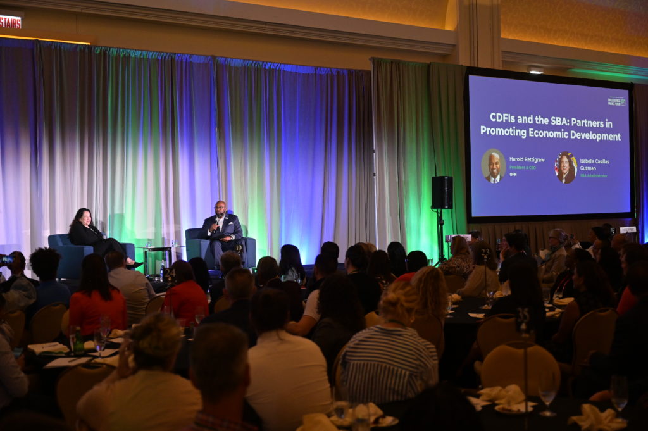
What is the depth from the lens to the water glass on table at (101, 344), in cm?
345.5
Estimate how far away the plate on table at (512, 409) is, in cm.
234.8
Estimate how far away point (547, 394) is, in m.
2.415
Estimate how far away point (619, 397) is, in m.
2.195
